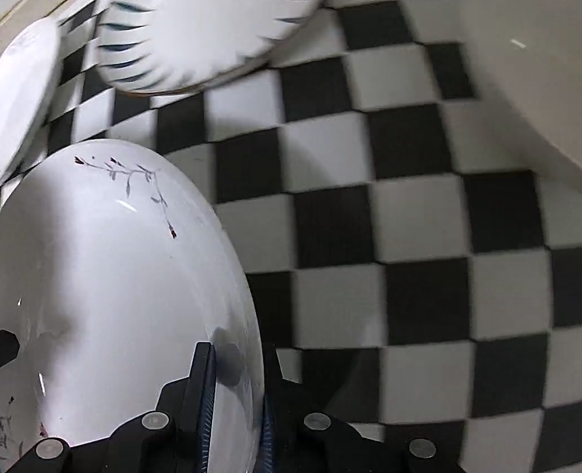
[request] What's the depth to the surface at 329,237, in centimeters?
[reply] The surface at 329,237 sits about 16.9 cm away.
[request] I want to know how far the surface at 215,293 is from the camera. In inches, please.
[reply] It's roughly 4.5 in from the lens.
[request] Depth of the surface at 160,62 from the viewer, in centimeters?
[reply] Maybe 21.8 cm.
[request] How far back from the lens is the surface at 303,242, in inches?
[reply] I'd say 6.8 in.
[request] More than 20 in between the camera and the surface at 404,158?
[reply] Nope.
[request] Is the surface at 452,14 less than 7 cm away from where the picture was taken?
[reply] Nope.
